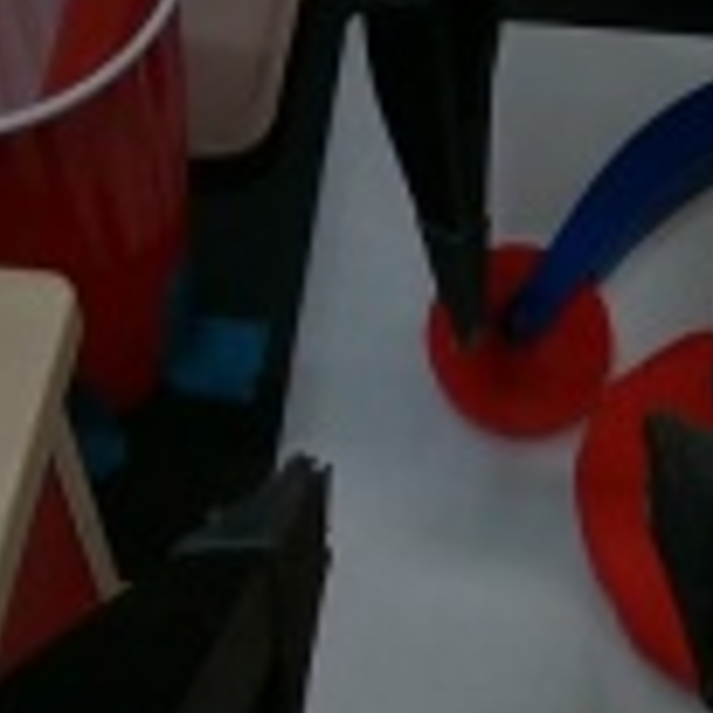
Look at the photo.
[INFO] farther of pixel (335, 252) and pixel (128, 141): pixel (335, 252)
[INFO] depth reading for pixel (564, 398): 33.4 centimeters
[INFO] distance camera to pixel (349, 273): 37.3 centimeters
[INFO] depth of pixel (218, 342): 36.3 centimeters
